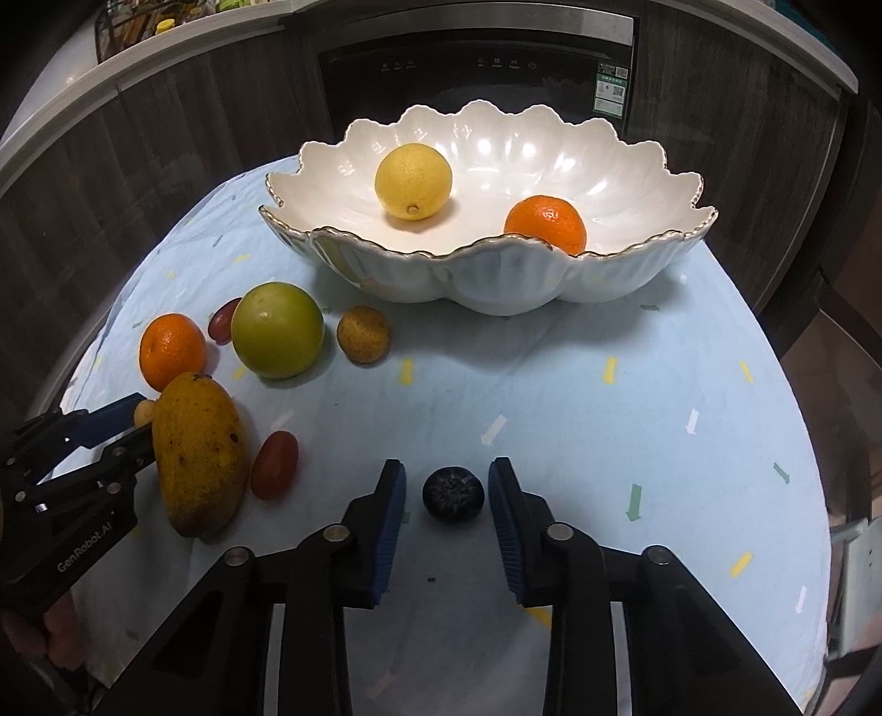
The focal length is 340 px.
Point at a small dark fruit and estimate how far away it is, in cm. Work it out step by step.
Position in the image: (453, 493)
Endpoints: (422, 495), (484, 495)
Size in the image = 484 - 422 = 62 px
Actual size ≈ 2.2 cm
Depth = focal length × actual size / size in the image = 340 × 2.2 / 62 = 12.1 cm
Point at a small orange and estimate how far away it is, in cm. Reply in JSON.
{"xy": [546, 224], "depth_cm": 14.9}
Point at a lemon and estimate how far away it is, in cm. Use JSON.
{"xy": [414, 180], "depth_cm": 18.4}
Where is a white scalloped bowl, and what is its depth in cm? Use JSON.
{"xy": [496, 287], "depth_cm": 11.4}
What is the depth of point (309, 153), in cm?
20.1
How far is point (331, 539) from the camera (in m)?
0.073
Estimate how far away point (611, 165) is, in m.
0.212
